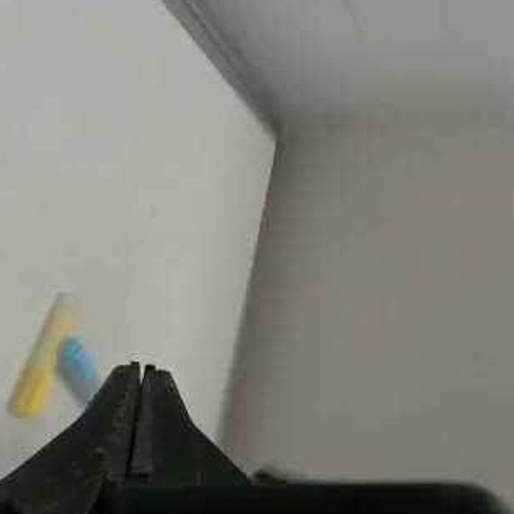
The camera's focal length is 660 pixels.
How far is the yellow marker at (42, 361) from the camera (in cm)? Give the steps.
Physical size ≈ 11.5 cm
Opposite edges: (21, 416), (69, 296)
Size in the image = sqrt((69 - 21)^2 + (416 - 296)^2) = 129 px
Depth = focal length * physical size / size in the image = 660 * 11.5 / 129 = 58.8 cm
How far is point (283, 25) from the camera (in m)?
0.836
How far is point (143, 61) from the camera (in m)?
0.677
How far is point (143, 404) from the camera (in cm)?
11.7
